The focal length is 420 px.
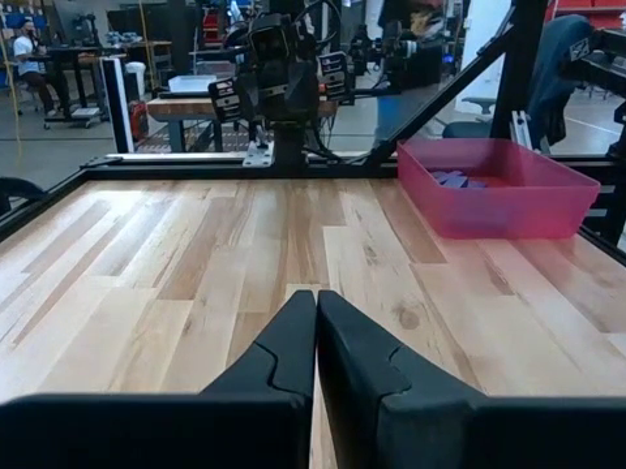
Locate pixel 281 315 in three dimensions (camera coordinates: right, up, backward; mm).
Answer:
(-7, -17, -88)

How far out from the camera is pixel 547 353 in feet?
1.127

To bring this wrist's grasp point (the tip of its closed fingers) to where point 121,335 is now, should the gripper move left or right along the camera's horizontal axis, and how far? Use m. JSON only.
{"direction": "left", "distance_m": 0.166}

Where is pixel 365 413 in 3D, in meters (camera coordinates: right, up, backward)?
(0.008, -0.028, -0.067)

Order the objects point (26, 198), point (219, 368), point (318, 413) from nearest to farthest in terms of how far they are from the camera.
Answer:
point (318, 413)
point (219, 368)
point (26, 198)

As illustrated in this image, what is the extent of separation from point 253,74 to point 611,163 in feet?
2.082

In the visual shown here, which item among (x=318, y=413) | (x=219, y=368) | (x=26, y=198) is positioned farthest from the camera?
(x=26, y=198)

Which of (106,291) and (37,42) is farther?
(37,42)

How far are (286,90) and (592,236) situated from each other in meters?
0.417

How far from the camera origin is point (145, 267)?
1.495 feet

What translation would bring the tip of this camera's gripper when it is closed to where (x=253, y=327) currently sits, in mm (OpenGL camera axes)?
(-53, -61, -254)

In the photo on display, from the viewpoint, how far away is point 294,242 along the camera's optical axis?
0.515 m

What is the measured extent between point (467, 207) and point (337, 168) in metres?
0.291

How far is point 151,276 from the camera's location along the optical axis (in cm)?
43.9

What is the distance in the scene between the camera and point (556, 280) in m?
0.445

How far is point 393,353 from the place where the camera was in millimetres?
72

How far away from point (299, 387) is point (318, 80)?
564mm

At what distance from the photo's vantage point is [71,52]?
13.840 ft

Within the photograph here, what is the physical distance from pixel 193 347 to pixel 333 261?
0.629ft

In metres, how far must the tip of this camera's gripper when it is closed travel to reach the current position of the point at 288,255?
0.378

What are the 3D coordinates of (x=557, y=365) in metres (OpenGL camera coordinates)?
(0.184, -0.099, -0.332)

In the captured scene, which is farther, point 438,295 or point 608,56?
point 608,56

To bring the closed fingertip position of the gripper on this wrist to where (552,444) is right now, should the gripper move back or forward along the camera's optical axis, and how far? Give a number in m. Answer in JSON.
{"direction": "back", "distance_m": 0.072}

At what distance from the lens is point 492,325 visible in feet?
1.236

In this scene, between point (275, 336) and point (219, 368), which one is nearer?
point (275, 336)

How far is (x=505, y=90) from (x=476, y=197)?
303mm

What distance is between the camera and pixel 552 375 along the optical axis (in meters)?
0.323
